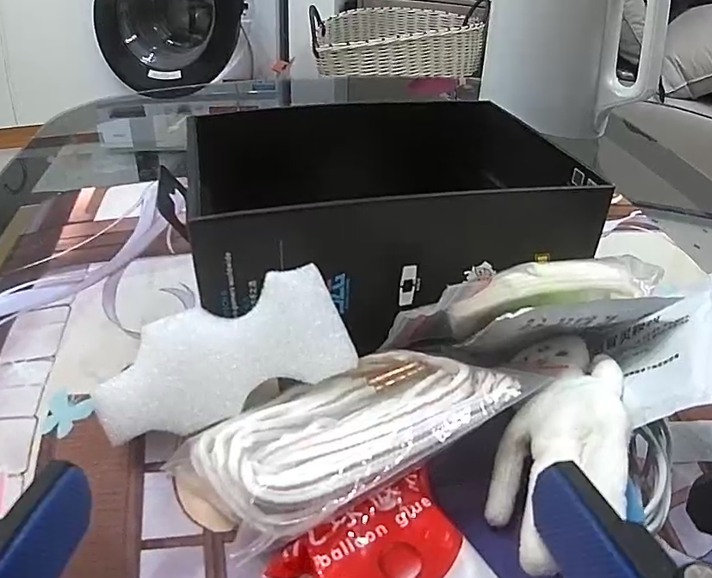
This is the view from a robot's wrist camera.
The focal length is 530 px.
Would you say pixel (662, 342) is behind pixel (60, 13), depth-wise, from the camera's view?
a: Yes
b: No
b: No
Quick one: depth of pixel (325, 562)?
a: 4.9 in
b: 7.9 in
a: 4.9 in
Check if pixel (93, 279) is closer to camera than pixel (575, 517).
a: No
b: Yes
a: No
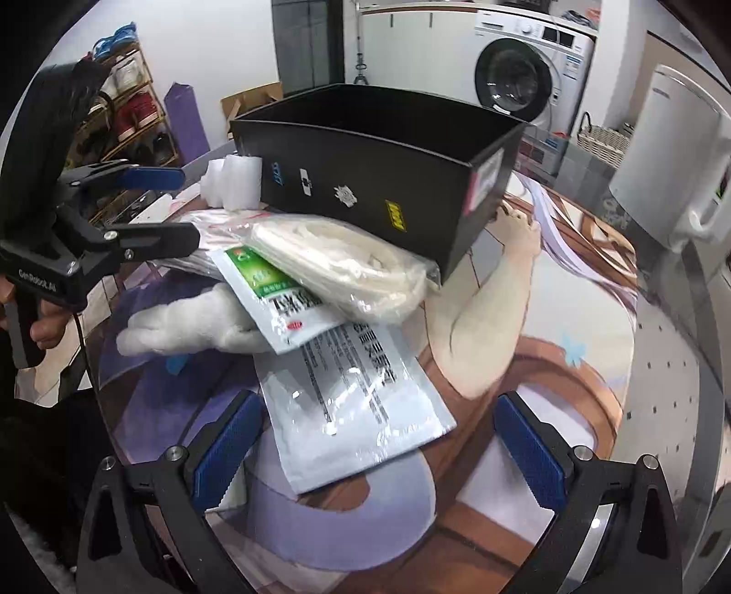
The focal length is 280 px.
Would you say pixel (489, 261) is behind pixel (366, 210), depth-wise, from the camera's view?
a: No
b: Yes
b: Yes
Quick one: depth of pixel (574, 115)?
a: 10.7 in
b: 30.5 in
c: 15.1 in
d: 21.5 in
b: 30.5 in
